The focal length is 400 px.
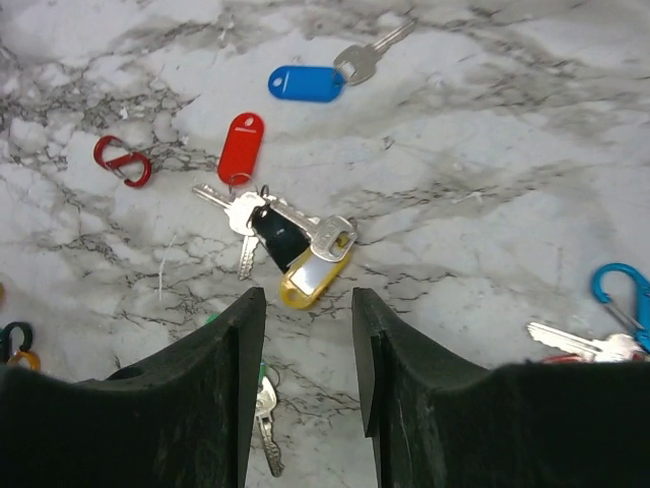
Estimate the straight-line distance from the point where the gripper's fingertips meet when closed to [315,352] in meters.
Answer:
0.080

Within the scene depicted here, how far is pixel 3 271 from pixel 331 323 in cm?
23.9

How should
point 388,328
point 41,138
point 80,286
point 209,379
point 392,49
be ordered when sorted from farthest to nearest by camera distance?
1. point 41,138
2. point 80,286
3. point 392,49
4. point 388,328
5. point 209,379

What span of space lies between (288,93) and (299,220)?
8.1cm

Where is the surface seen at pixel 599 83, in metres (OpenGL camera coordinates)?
(0.143, 0.085, -0.206)

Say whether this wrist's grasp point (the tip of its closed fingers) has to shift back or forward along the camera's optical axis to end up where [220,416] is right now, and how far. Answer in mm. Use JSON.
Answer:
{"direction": "back", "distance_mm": 67}

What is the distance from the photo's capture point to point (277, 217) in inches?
9.06

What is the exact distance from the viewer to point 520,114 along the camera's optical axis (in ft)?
0.700

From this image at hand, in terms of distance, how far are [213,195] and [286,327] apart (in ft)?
0.305

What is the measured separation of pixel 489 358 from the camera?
0.198m

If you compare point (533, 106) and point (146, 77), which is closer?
point (533, 106)

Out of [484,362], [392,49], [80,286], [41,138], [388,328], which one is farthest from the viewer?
[41,138]

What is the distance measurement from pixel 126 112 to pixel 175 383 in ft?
0.876

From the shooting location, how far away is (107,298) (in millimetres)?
255

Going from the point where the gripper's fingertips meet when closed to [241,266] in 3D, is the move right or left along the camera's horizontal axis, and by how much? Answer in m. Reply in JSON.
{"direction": "left", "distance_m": 0.044}

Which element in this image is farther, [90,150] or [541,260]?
[90,150]

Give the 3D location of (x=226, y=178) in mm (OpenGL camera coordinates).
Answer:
(-60, 41, -241)

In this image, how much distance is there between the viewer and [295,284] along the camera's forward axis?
22.1 cm

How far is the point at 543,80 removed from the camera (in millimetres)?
213

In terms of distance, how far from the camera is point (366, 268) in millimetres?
219

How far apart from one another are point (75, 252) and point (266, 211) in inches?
5.53

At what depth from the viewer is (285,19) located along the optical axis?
0.844 feet

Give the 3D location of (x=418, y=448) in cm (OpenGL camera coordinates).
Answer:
(1.4, -3.1, -6.1)

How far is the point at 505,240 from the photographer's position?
0.672 feet

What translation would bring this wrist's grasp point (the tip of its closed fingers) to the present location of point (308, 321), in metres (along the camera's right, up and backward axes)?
(-0.004, -0.024, -0.073)

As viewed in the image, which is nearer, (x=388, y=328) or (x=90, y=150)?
(x=388, y=328)

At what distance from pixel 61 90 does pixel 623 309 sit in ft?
1.252
